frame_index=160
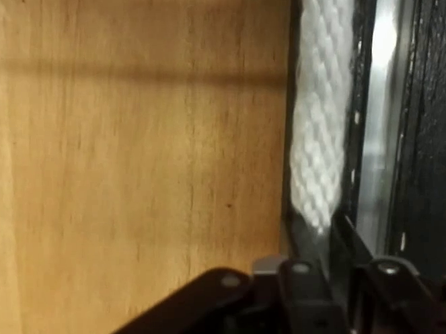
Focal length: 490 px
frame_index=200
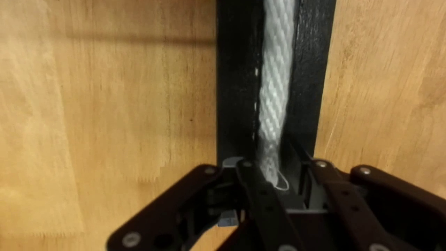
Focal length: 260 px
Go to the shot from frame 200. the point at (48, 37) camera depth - 19.2 cm
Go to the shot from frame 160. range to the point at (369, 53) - 16.7 cm
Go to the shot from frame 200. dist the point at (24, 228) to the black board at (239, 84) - 25.9 cm
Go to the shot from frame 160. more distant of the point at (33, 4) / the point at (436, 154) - the point at (33, 4)
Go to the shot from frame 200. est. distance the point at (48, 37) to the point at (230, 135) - 15.6 cm
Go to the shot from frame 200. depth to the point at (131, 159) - 23.4 cm
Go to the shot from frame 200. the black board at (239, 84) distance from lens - 15.7 cm
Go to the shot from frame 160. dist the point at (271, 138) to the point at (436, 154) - 8.1 cm
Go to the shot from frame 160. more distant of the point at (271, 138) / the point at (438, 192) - the point at (271, 138)
